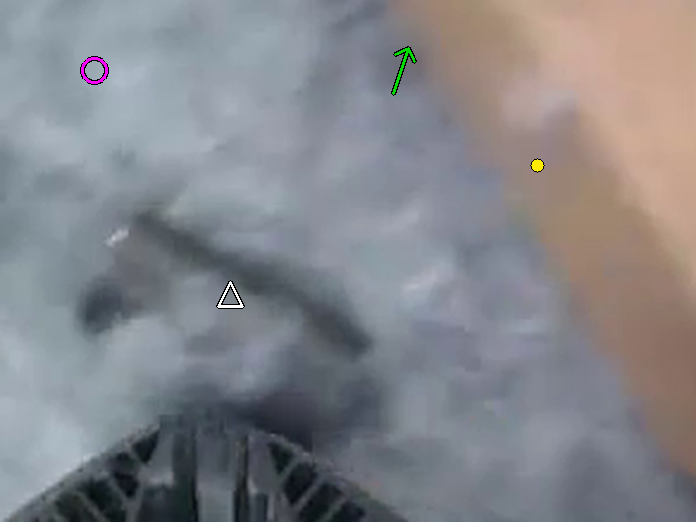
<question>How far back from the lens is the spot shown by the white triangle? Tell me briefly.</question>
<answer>About 5.2 in from the camera.</answer>
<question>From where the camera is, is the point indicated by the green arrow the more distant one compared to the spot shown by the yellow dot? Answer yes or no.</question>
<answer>yes</answer>
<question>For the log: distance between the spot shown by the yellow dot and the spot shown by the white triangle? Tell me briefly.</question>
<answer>It's about 1.6 in.</answer>
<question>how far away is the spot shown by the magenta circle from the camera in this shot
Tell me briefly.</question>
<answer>About 5.8 in.</answer>
